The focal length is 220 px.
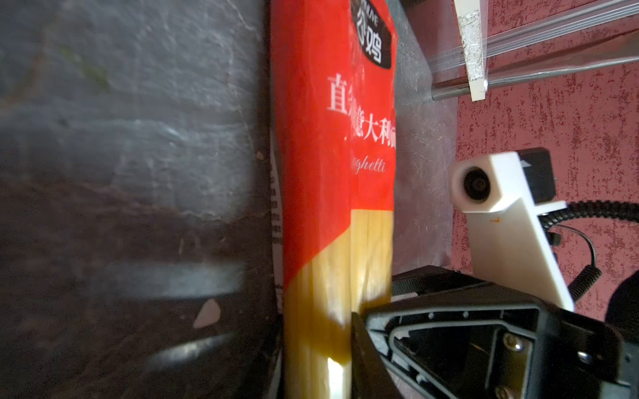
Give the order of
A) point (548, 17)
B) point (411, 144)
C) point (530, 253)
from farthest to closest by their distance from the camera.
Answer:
point (548, 17) > point (411, 144) > point (530, 253)

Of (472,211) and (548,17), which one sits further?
(548,17)

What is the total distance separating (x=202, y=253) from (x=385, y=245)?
8.4 cm

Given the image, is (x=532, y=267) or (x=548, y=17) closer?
(x=532, y=267)

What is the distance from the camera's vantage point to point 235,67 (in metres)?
0.082

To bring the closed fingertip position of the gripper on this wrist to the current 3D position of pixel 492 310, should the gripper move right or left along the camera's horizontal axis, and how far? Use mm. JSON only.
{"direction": "right", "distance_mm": 79}

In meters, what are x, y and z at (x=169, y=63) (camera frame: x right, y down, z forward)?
(-0.043, -0.037, 0.065)

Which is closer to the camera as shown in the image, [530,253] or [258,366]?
[258,366]

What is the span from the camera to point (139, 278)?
0.200 feet

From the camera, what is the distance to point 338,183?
0.081 metres

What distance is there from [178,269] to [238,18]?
0.277 ft

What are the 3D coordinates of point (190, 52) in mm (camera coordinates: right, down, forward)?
(-39, -42, 70)

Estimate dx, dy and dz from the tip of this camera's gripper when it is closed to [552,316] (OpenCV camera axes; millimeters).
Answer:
(101, -4, 2)

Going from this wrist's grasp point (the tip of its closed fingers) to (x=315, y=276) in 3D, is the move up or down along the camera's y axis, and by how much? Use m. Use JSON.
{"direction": "up", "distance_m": 0.026}

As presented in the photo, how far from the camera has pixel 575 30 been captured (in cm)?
49.9

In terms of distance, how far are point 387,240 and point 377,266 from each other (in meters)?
0.015

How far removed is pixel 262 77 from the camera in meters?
0.092

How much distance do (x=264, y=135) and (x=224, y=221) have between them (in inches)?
1.43

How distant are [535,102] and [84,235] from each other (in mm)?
779

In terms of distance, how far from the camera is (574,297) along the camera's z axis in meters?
0.128

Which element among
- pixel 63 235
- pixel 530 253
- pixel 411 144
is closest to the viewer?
pixel 63 235

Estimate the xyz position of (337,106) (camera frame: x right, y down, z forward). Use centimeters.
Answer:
(0.7, -3.1, 8.1)

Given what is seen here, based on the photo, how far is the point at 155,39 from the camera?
0.063m

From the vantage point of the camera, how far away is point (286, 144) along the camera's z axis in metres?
0.082

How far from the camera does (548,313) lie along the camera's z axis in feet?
0.312

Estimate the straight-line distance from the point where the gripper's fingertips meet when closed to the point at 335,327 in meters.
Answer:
0.019
